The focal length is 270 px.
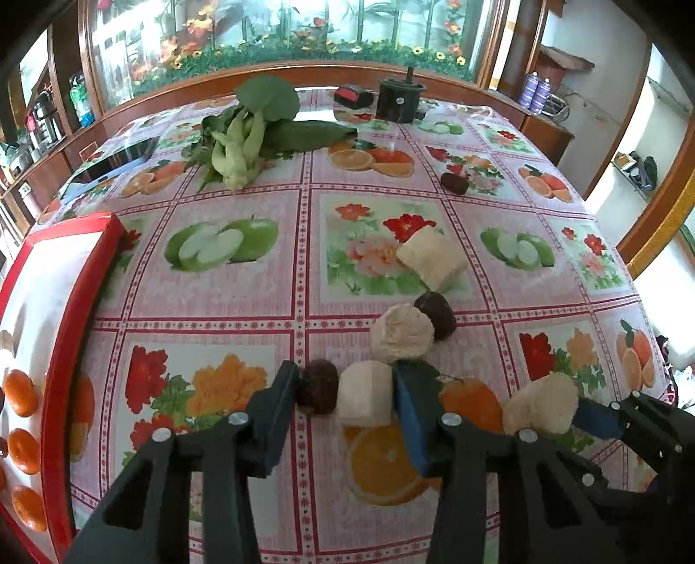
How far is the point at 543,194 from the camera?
0.788 feet

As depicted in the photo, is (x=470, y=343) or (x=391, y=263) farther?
(x=391, y=263)

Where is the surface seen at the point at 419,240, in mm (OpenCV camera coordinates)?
(44, -34, 147)

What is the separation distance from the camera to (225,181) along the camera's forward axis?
0.601ft

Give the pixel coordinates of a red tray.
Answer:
[70, 347]

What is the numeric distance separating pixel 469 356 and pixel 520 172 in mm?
281

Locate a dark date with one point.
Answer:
[319,391]

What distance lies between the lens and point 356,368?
0.374ft

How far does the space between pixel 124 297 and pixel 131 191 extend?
0.154 metres

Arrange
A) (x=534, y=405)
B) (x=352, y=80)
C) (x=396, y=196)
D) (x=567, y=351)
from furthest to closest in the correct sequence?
(x=352, y=80)
(x=396, y=196)
(x=567, y=351)
(x=534, y=405)

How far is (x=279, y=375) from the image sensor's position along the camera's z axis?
0.105 metres

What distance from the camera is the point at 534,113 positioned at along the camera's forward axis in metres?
0.783

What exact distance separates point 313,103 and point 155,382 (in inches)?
16.17

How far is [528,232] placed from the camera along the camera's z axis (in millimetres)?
201

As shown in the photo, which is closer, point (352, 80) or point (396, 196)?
point (396, 196)

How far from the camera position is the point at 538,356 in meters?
0.138

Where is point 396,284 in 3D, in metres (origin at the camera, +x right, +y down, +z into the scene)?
(0.032, -0.008, 0.157)

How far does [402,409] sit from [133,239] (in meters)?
0.229

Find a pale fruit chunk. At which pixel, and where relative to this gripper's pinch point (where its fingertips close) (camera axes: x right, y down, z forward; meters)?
(366, 399), offset (0.010, 0.007, -0.026)

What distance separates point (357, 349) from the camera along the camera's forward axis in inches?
5.30

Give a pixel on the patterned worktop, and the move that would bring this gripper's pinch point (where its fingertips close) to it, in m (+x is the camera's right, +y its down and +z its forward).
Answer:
[243,304], offset (-0.056, -0.032, 0.012)
